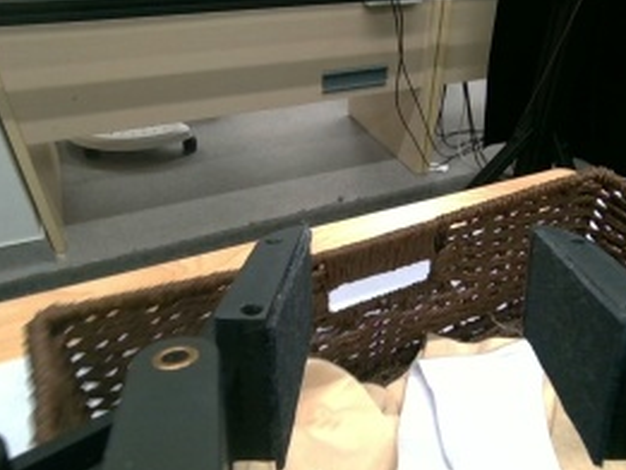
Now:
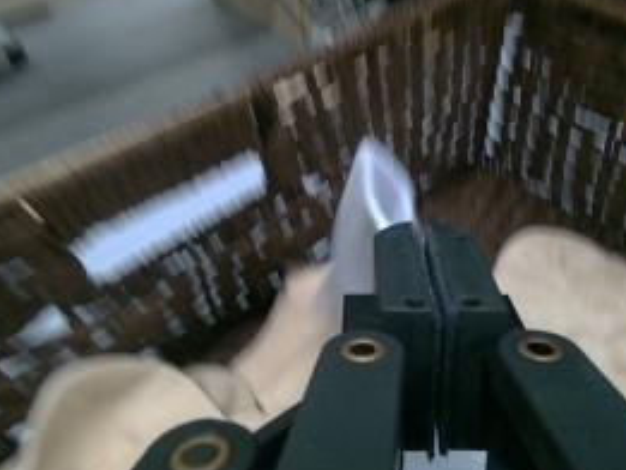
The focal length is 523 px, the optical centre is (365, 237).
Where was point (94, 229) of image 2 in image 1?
[343, 285]
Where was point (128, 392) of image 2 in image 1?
[330, 385]
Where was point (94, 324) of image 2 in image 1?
[324, 340]
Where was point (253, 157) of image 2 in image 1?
[427, 263]
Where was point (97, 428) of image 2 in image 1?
[312, 400]
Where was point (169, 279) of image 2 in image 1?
[365, 325]
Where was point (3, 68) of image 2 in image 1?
[176, 151]
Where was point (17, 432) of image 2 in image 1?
hidden
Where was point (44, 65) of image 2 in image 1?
[207, 153]
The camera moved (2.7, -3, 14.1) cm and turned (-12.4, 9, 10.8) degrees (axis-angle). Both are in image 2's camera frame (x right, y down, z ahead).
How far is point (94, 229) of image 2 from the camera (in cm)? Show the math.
Match in image 1: (343, 285)
Lens distortion: small
With the camera's turn undone = (343, 285) rotated by (12.4, -9, -10.8) degrees = (258, 183)
Disparity in x = 258 - 94 = 164 px
Pixels from centre = 258 - 365 = -107 px
Depth = (focal length × move right - pixels from centre × move ahead) / disparity = (523 × 2.7 - (-107) × 14.1) / 164 = (1412.1 - (-1508.7)) / 164 = 2920.8 / 164 = 17.8 cm
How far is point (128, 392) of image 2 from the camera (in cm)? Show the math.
Match in image 1: (330, 385)
Lens distortion: small
With the camera's turn undone = (330, 385) rotated by (12.4, -9, -10.8) degrees = (267, 282)
Disparity in x = 267 - 128 = 139 px
Pixels from centre = 267 - 365 = -98 px
Depth = (focal length × move right - pixels from centre × move ahead) / disparity = (523 × 2.7 - (-98) × 14.1) / 139 = (1412.1 - (-1381.8)) / 139 = 2793.9 / 139 = 20.1 cm
